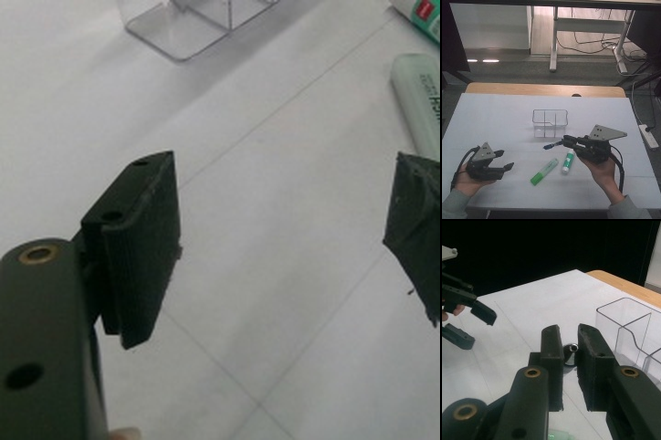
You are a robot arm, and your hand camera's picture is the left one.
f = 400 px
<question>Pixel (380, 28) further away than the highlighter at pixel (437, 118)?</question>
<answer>yes</answer>
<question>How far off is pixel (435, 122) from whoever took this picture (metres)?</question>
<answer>0.190 metres</answer>
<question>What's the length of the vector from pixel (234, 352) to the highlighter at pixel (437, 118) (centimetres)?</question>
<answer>15.0 centimetres</answer>
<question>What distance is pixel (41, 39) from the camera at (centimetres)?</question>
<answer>26.3 centimetres</answer>
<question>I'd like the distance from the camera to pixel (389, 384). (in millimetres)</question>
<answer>144 millimetres</answer>
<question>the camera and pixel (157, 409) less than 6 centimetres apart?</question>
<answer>no</answer>
